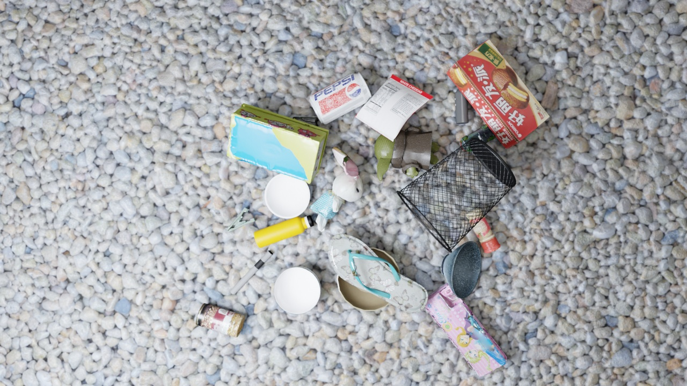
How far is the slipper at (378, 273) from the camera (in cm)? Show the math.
Edges: (330, 240), (422, 309)
True size across the view ≈ 26.6 cm
Size in the image = sqrt((422 - 330)^2 + (309 - 240)^2) = 115 px
Focal length ≈ 490 px
Distance from the camera = focal length * true size / size in the image = 490 * 26.6 / 115 = 113.3 cm
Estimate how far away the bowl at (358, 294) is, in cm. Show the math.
Edges: (346, 302), (396, 262)
True size across the view ≈ 15.4 cm
Size in the image = sqrt((396 - 346)^2 + (302 - 262)^2) = 64 px
Distance from the camera = focal length * true size / size in the image = 490 * 15.4 / 64 = 117.9 cm
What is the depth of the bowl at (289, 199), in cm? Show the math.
Edges: (263, 196), (310, 196)
True size across the view ≈ 11.6 cm
Size in the image = 310 - 263 = 47 px
Distance from the camera = focal length * true size / size in the image = 490 * 11.6 / 47 = 120.9 cm
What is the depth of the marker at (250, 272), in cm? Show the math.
Edges: (272, 250), (231, 293)
True size across the view ≈ 14.8 cm
Size in the image = sqrt((272 - 231)^2 + (293 - 250)^2) = 59 px
Distance from the camera = focal length * true size / size in the image = 490 * 14.8 / 59 = 122.9 cm
